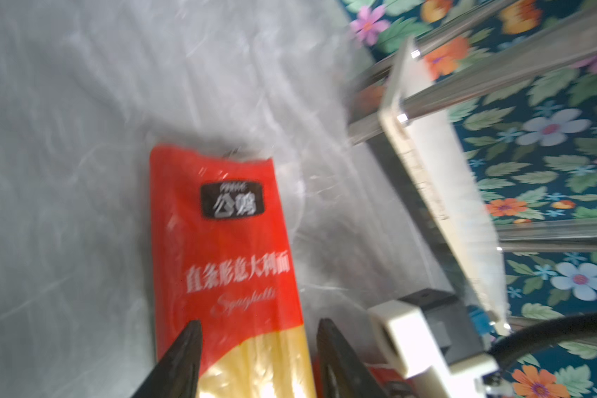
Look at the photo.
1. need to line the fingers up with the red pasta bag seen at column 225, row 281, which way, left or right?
The red pasta bag seen at column 225, row 281? left.
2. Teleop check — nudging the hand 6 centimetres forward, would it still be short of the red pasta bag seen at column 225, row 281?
no
